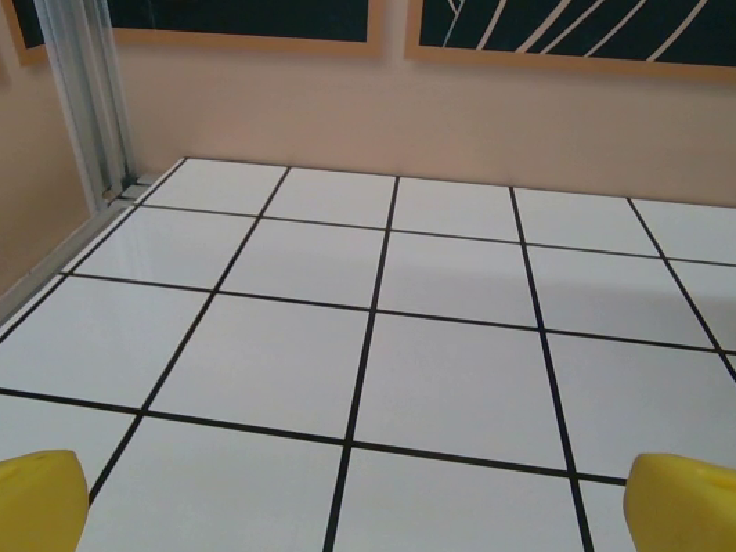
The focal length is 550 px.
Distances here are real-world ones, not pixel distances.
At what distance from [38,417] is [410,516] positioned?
0.18m

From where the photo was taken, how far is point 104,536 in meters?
0.20

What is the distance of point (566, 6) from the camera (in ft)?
1.34

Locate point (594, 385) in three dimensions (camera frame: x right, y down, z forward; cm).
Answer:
(11.8, 5.7, 28.8)

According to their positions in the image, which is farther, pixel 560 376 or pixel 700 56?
pixel 700 56

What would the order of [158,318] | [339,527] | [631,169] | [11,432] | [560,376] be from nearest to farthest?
[339,527] < [11,432] < [560,376] < [158,318] < [631,169]

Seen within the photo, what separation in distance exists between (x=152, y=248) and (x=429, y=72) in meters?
0.26

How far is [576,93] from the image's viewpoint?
1.448 ft

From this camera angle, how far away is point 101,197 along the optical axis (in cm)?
49.5

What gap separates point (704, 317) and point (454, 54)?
26.2 cm

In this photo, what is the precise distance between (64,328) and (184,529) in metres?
0.15

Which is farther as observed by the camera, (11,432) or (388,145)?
(388,145)

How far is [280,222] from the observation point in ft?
1.36

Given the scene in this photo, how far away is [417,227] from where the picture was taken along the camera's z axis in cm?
41.8

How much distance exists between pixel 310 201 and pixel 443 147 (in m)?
0.13

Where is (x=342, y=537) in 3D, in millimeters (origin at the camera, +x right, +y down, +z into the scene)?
(-10, 101, 210)

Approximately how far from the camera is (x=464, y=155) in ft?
1.57

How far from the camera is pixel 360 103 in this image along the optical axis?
465 millimetres

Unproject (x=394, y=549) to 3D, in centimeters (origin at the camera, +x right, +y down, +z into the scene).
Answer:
(1.0, 10.4, 20.7)

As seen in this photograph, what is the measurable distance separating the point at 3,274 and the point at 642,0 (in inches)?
19.82

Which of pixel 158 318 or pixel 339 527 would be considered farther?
pixel 158 318

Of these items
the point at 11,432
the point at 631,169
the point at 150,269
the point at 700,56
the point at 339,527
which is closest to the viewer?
the point at 339,527

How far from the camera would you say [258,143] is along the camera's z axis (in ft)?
1.62
